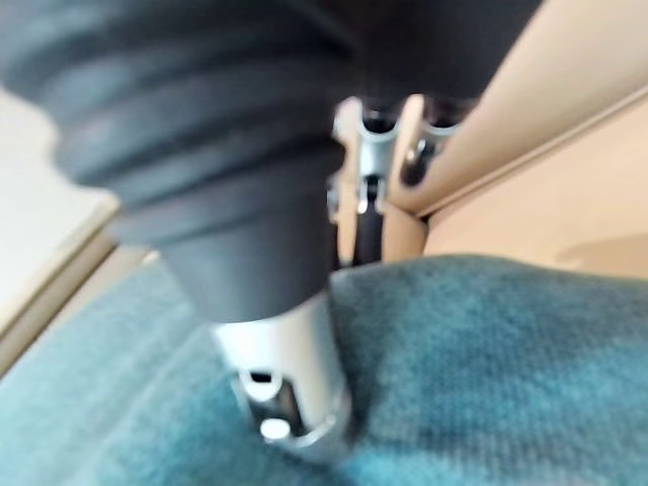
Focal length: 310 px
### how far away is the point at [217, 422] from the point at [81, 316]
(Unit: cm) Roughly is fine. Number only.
6

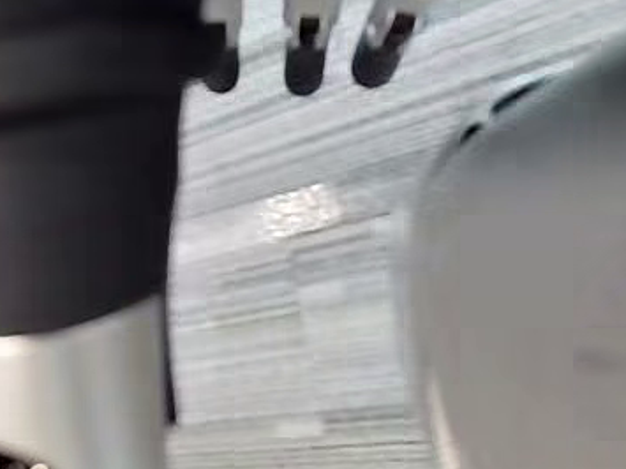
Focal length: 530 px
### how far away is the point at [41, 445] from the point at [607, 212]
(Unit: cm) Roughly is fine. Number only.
17

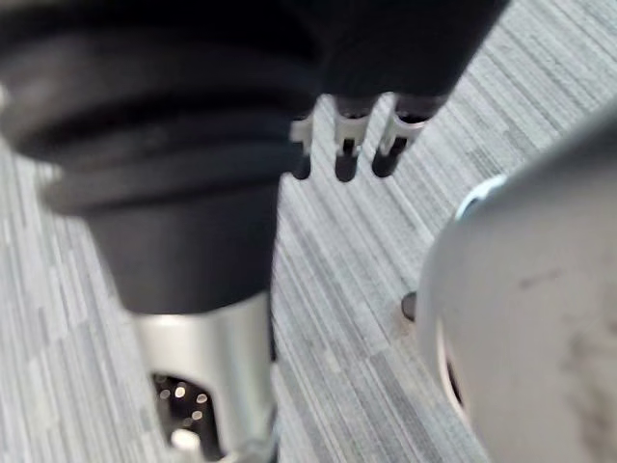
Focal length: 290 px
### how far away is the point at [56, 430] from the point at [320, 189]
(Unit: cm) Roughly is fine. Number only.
103

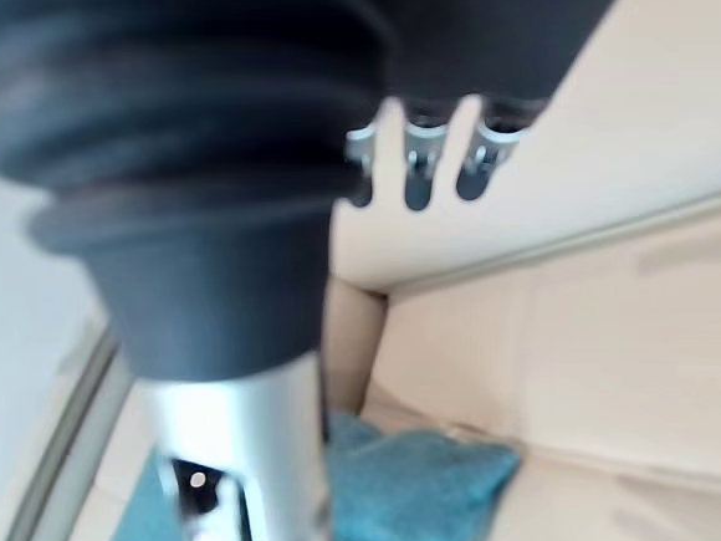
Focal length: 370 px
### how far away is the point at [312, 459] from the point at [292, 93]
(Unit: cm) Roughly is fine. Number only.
6

